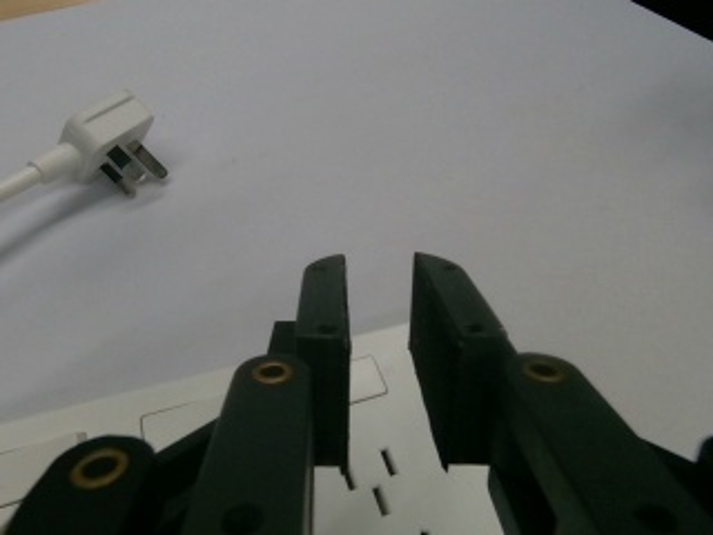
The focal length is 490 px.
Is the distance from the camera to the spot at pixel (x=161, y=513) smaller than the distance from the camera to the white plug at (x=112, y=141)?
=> yes
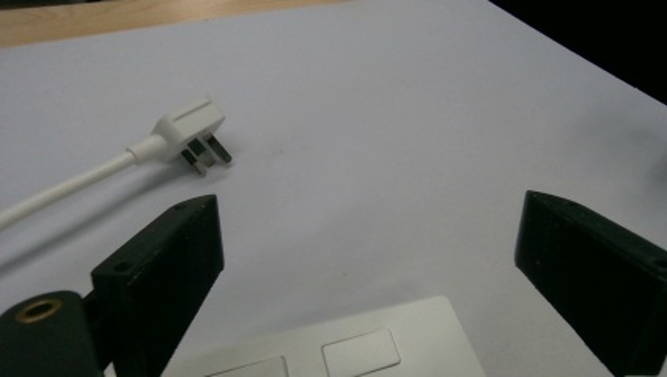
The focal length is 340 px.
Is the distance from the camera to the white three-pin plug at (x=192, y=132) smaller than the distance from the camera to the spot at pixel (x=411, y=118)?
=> yes
